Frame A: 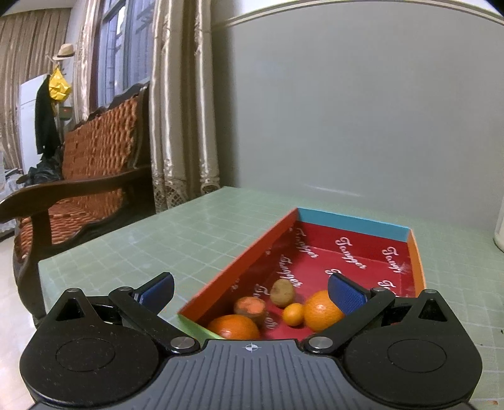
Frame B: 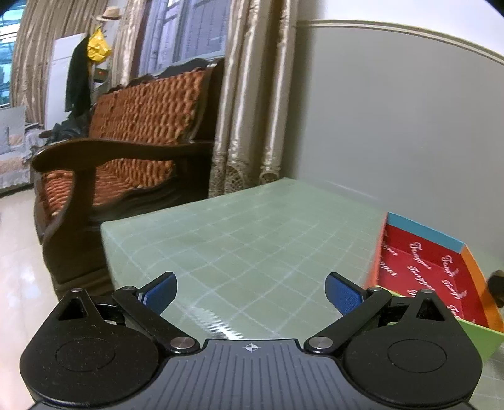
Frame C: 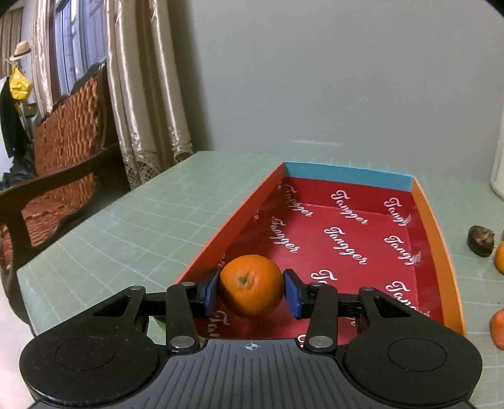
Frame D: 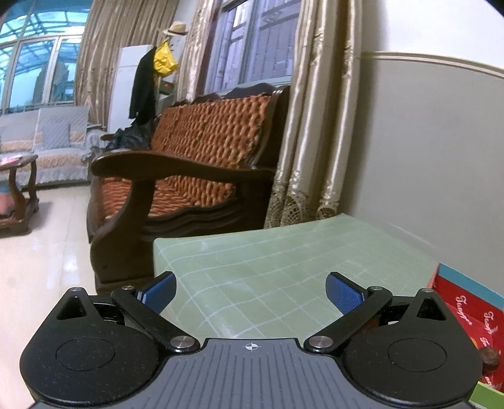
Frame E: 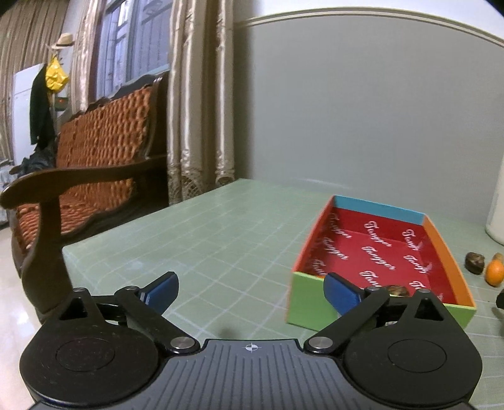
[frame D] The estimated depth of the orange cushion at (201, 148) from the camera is forty-one inches.
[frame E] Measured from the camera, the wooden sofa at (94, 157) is thirty-six inches away.
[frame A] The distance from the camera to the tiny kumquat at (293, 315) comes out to seven inches.
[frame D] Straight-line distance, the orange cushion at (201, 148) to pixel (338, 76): twenty-seven inches.
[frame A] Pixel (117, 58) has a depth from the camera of fifty-two inches.
